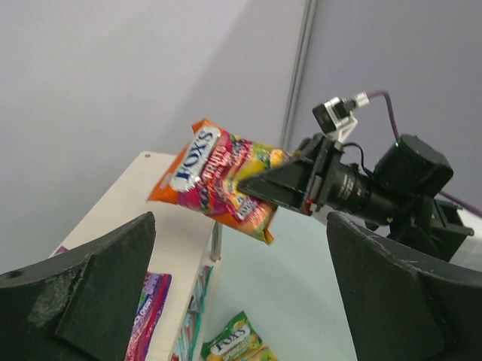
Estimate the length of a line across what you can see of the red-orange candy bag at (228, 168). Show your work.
Actual span ≈ 11.4 cm
Endpoints: (211, 217), (240, 137)
Span in pixels = √((240 - 211)² + (217 - 137)²) = 85 px
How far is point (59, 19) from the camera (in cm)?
51.6
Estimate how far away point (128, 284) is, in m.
0.114
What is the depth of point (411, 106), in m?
0.757
